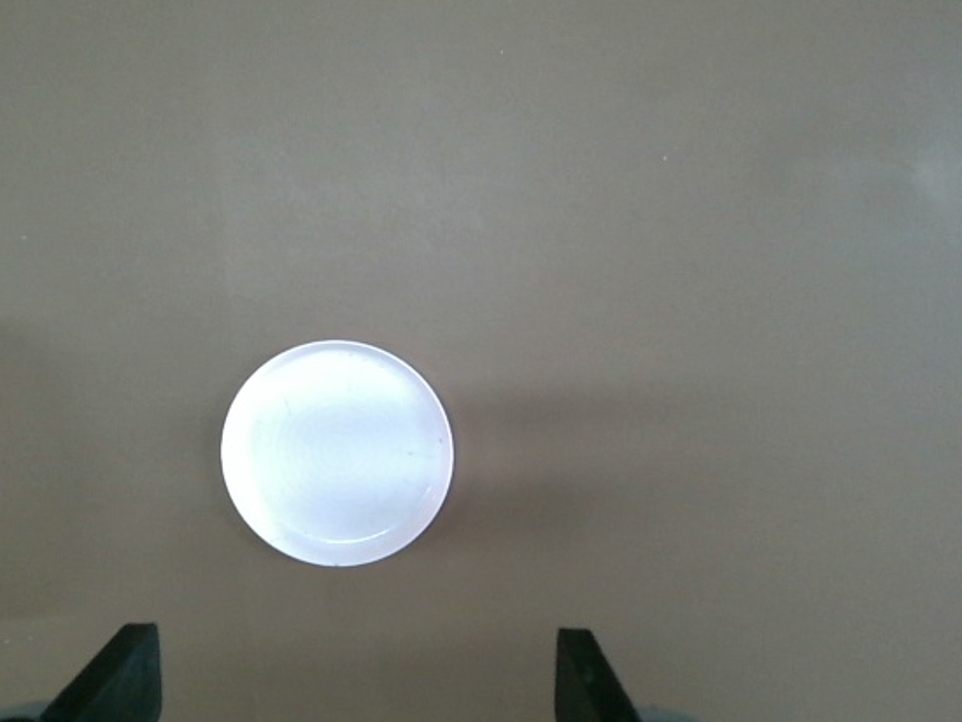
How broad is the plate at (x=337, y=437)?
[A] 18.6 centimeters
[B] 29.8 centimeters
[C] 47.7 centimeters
A
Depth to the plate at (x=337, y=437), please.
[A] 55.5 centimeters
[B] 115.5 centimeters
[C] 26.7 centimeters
A
